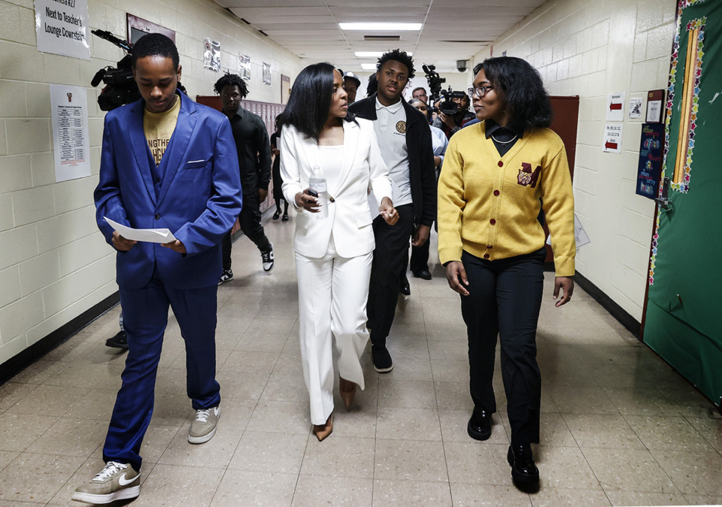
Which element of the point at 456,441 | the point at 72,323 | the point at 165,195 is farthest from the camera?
the point at 72,323

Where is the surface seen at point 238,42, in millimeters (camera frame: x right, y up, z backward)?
(-1554, 2665, -7191)

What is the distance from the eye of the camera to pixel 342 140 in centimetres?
231

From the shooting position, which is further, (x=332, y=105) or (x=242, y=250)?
(x=242, y=250)

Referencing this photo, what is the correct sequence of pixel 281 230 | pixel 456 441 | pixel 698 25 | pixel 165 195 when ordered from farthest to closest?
pixel 281 230 > pixel 698 25 > pixel 456 441 > pixel 165 195

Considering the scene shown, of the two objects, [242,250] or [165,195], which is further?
[242,250]

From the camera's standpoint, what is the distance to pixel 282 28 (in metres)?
7.72

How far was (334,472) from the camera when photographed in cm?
213

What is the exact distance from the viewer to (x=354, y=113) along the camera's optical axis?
2.97m

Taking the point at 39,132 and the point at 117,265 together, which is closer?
the point at 117,265

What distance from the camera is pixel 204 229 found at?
6.49ft

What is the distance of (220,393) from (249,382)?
17 cm

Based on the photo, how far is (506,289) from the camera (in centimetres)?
210

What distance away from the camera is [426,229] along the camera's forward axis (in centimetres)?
300

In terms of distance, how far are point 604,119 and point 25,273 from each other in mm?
4000

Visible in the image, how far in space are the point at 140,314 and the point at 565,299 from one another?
60.4 inches

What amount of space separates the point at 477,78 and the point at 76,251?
270 cm

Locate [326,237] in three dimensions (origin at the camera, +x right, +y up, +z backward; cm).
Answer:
(-13, 6, -221)

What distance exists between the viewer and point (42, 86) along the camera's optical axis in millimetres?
3143

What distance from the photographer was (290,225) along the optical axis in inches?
289

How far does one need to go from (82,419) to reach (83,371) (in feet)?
1.78

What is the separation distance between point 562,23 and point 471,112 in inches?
49.1

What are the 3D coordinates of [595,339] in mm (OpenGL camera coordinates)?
(1437, -528, -3490)
